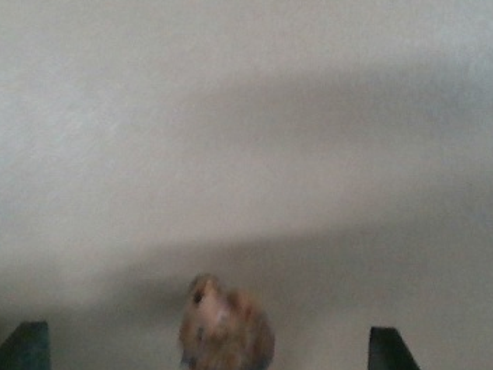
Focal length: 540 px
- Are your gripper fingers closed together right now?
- No, they are apart.
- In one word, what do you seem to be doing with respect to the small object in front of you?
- Reaching
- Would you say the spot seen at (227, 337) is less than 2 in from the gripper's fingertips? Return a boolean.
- true
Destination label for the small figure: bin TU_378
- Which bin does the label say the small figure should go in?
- Bin TU_378
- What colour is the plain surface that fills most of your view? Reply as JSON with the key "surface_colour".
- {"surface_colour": "grey"}
